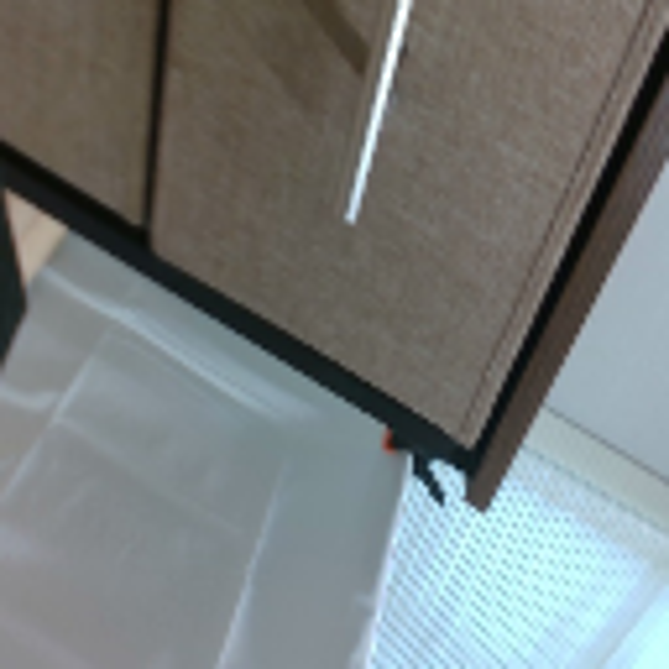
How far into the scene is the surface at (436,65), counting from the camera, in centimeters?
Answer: 27.1 centimeters.
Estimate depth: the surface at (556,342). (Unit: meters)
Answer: 0.315 meters.
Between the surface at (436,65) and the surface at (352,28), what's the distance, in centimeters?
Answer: 3.7 centimeters.
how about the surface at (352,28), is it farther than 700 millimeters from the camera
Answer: No.
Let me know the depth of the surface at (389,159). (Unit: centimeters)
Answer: 29.5 centimeters.
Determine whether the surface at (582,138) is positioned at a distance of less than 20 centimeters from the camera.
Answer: No.
